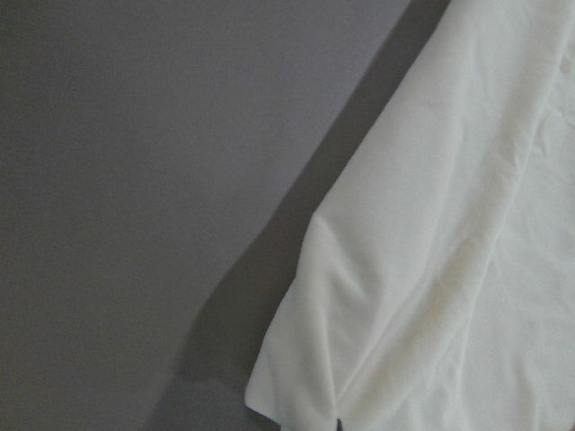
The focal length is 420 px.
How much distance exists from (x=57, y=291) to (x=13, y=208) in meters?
0.03

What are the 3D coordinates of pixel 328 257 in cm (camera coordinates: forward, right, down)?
(16.9, 1.6, 1.6)

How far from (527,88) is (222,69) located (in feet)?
0.52

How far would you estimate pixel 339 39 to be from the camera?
0.17m

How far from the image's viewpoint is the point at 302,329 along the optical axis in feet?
0.53

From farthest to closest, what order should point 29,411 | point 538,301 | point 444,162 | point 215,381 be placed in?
point 538,301 → point 444,162 → point 215,381 → point 29,411

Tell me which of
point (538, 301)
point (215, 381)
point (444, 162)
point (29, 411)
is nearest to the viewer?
point (29, 411)

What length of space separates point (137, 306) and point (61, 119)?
68 mm

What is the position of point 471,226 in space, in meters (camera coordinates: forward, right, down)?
(0.201, 0.088, 0.004)

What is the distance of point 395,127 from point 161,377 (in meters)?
0.14

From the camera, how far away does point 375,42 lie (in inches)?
7.16

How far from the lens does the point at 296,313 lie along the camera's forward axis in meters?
0.16

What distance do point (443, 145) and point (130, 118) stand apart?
5.18 inches

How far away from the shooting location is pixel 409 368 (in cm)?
18.5

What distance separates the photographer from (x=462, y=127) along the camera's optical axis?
19.5cm

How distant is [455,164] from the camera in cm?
19.5

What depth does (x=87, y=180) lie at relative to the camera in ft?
0.46

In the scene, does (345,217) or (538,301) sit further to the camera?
(538,301)

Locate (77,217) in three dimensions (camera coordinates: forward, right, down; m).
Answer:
(0.140, -0.071, 0.000)

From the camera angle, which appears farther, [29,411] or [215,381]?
[215,381]

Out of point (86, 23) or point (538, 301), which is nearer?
point (86, 23)

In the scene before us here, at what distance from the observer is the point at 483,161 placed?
203mm

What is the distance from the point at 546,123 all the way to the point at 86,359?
24.2 centimetres
